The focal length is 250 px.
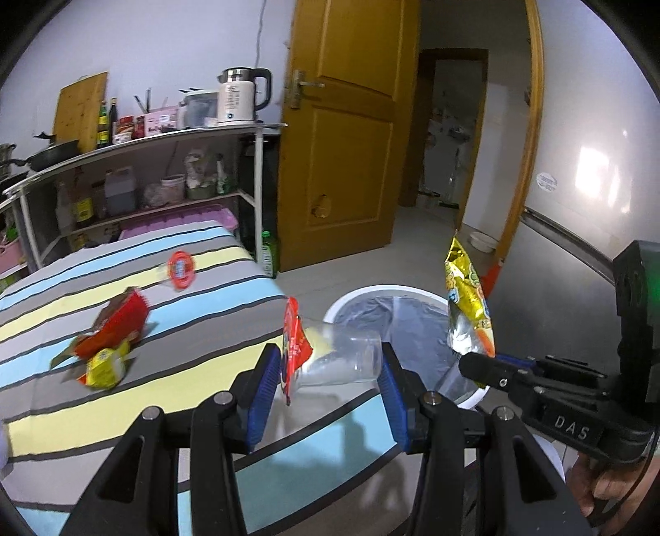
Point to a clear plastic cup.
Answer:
(342, 359)

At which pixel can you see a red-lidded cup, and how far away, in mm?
(182,270), 277 mm

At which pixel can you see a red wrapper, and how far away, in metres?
(114, 326), 0.158 metres

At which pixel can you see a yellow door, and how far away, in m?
(342, 136), 1.068 m

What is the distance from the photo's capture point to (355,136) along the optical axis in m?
1.100

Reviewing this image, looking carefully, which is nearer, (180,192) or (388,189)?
(180,192)

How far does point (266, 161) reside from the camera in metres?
1.168

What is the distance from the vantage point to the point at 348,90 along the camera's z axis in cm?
93.3

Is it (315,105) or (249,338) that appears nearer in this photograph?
(249,338)

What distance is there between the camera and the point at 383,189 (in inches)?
55.16

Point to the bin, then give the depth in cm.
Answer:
(355, 299), 38.0 cm

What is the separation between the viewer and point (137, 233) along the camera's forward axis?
844 mm

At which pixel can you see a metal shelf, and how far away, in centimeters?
(137, 142), 56.2 centimeters

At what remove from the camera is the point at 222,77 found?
25.10 inches

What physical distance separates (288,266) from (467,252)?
1.439m

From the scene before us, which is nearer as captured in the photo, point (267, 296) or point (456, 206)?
point (267, 296)

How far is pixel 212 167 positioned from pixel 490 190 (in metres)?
2.221

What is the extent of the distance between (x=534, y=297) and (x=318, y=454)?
61.6 cm

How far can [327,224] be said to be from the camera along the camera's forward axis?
1.297 metres

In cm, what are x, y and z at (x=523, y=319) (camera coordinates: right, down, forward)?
(50.9, 9.5, 50.4)

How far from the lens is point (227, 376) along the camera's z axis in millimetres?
192

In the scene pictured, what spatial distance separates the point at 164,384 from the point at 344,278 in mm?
1165

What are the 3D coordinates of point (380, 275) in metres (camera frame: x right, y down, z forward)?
(0.300, -0.043, 1.377)
